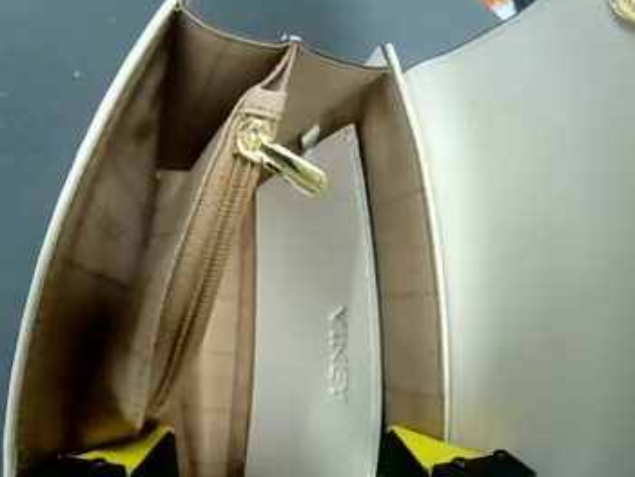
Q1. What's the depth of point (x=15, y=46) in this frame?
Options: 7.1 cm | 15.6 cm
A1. 15.6 cm

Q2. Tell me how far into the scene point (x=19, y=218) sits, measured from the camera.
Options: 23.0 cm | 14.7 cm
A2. 14.7 cm

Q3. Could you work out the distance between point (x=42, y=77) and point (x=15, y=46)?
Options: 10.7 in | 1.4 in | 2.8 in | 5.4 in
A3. 1.4 in

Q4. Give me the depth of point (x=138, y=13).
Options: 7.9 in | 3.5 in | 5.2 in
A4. 7.9 in

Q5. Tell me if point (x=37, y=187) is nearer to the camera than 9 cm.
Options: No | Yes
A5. No

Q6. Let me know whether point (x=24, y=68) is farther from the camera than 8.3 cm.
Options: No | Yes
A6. Yes

